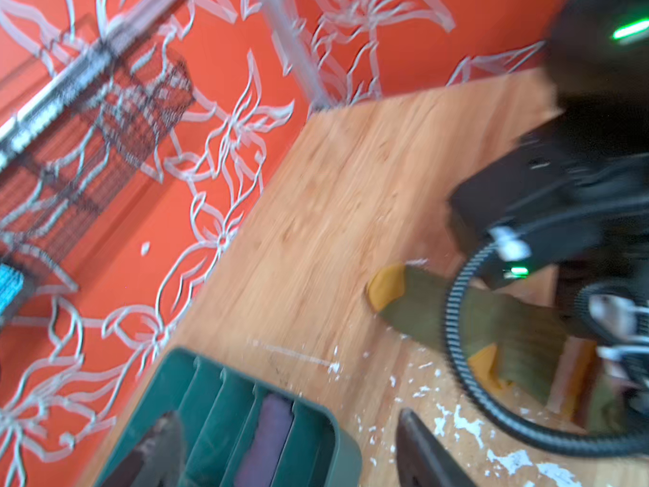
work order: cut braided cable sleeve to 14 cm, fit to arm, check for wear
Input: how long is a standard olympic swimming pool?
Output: an olympic swimming pool is 50 metres long.
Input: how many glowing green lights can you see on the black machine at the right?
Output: two
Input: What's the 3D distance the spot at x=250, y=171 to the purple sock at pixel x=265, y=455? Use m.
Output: 0.582 meters
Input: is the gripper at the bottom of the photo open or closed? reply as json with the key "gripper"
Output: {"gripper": "open"}
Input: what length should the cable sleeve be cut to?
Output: 14 cm
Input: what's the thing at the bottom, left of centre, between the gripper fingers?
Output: a green tray with dividers
